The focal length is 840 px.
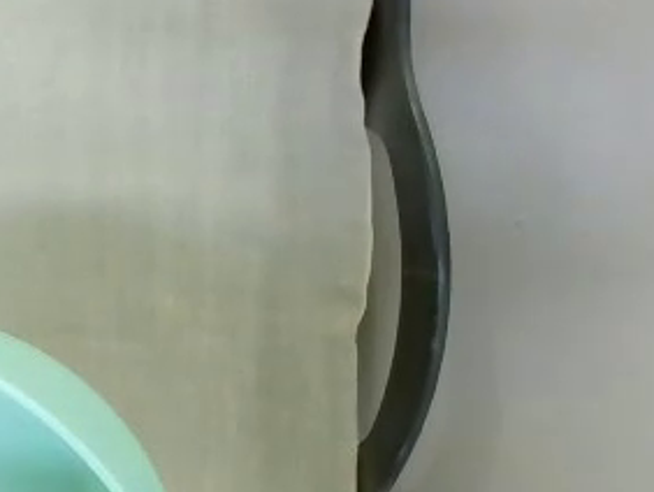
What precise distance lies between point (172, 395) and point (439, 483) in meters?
0.086

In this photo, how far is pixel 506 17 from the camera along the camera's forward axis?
8.90 inches

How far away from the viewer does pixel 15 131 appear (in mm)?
225

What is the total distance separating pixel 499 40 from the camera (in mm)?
227

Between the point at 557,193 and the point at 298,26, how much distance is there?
8.5 centimetres

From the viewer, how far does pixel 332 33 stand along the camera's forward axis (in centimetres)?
21.1

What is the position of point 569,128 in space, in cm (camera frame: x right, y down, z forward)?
(6.9, -3.3, 23.1)

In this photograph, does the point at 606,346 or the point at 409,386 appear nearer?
the point at 409,386

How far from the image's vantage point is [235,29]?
21.7cm

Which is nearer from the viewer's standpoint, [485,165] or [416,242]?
[416,242]

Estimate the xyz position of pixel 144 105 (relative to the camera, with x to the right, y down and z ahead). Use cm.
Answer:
(-4.8, -3.9, 22.3)

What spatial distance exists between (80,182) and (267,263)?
0.057 metres

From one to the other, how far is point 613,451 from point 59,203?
0.594 ft

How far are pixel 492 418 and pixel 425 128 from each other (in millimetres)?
94

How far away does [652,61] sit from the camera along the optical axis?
8.94 inches

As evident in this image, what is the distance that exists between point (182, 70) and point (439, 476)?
14.0cm

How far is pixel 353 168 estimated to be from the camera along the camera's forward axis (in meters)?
0.219

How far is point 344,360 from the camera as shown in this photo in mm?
225

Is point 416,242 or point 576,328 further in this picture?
point 576,328

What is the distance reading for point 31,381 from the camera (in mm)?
125

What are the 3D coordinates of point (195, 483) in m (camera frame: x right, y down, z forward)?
(-0.037, 0.069, 0.237)
